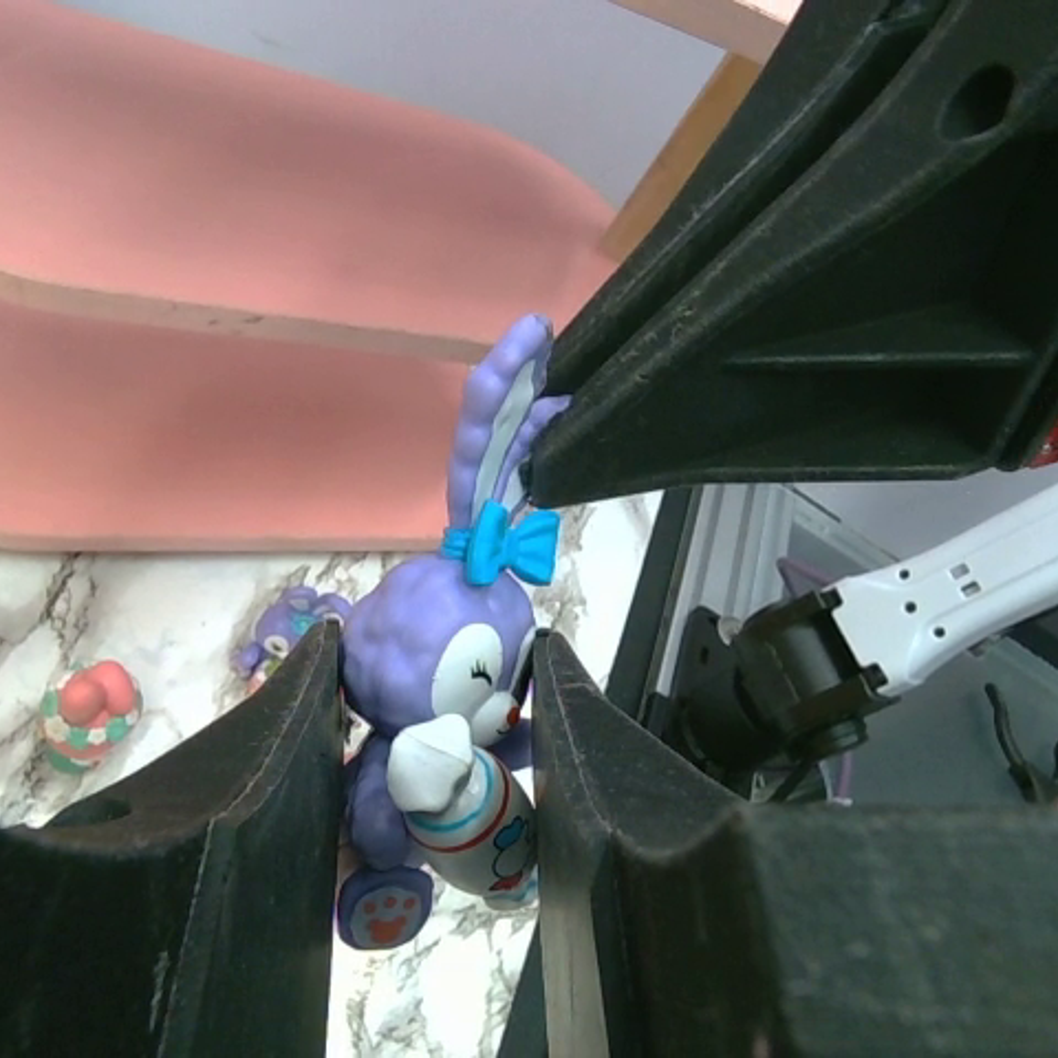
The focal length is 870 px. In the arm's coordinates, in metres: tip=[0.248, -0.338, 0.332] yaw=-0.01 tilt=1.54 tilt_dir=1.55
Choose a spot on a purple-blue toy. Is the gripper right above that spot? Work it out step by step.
Purple-blue toy: at (439, 640)
Going straight down, the gripper lands at: (445, 648)
Gap right in the image ≈ -0.010 m
Gap up in the image ≈ -0.013 m
Image right, in the arm's axes = (cos(yaw), sin(yaw)) = (cos(-0.01), sin(-0.01)) = (1.000, -0.010)
Image up, in the arm's axes = (-sin(yaw), cos(yaw)) = (0.010, 1.000)
Move = gap right × image right + gap up × image up = -0.010 × (1.000, -0.010) + (-0.013) × (0.010, 1.000) = (-0.010, -0.013) m
Goal = tip + move = (0.248, -0.338) + (-0.010, -0.013) = (0.238, -0.351) m
Length of the move = √((-0.010)² + (-0.013)²) = 0.016 m
Lined up (within 0.02 m)? 0.016 < 0.02, so yes
